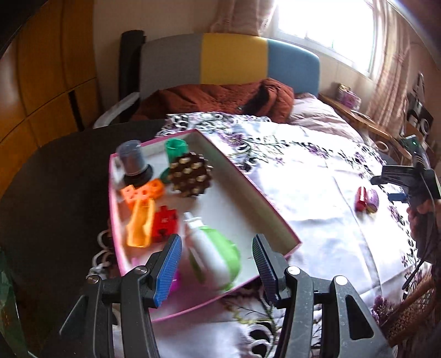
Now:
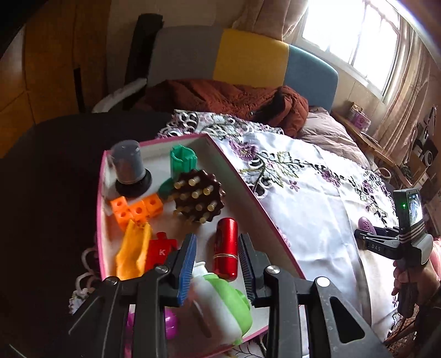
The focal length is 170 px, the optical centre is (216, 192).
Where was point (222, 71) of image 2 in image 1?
[208, 74]
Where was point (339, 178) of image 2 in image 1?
[327, 152]
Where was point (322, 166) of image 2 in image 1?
[309, 143]
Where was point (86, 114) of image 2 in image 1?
[87, 130]
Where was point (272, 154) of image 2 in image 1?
[258, 138]
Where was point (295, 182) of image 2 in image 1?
[281, 158]
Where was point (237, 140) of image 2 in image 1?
[225, 131]
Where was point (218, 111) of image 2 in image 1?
[207, 111]
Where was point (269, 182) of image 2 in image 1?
[255, 160]
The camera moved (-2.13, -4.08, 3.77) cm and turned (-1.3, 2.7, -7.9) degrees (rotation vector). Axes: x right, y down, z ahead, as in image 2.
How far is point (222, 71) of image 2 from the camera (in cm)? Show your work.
Same point in image 1: (208, 74)
Lens distortion: too large to triangulate
Estimated depth: about 72.2 cm
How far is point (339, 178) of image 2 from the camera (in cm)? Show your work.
Same point in image 1: (327, 152)
Lens distortion: too large to triangulate
Estimated depth: about 35.5 cm
